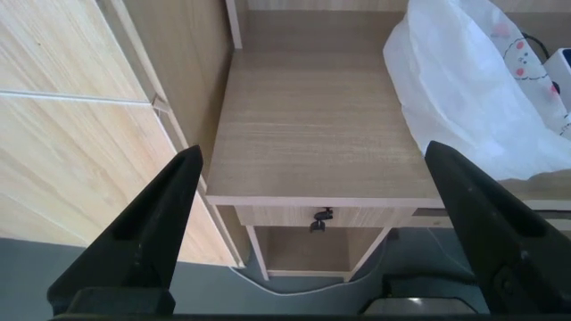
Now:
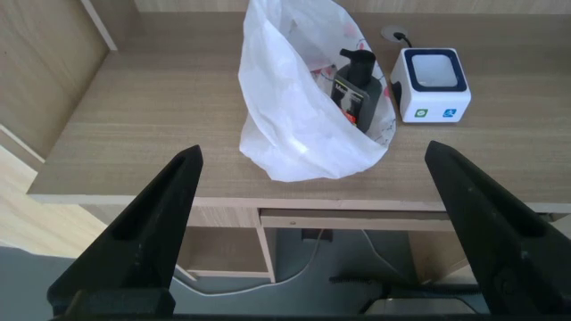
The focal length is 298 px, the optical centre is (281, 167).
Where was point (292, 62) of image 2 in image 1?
[496, 64]
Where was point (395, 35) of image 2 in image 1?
hidden
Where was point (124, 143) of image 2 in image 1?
[287, 143]
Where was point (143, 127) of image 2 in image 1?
[299, 127]
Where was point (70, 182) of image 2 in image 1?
[246, 183]
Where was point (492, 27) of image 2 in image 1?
out of view
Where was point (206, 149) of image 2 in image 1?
[371, 150]
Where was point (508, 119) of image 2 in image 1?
out of view
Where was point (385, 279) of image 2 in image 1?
[457, 278]
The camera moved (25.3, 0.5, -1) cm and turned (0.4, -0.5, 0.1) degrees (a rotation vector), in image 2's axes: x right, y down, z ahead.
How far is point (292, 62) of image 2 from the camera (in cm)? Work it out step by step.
Same point in image 1: (496, 64)
Lens distortion: small
Corrected for the turn = (496, 64) rotated by (-0.4, 0.5, -0.1) degrees = (499, 65)
Disparity in x = 499 - 292 = 207 px
Pixels from centre = 499 - 281 = 218 px
Depth = (focal length * move right - pixels from centre * move ahead) / disparity = (298 * 25.3 - 218 * (-1)) / 207 = (7539.4 - (-218)) / 207 = 7757.4 / 207 = 37.5 cm
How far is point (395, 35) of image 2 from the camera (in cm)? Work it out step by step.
Same point in image 1: hidden, so can't triangulate
Depth: about 60.2 cm
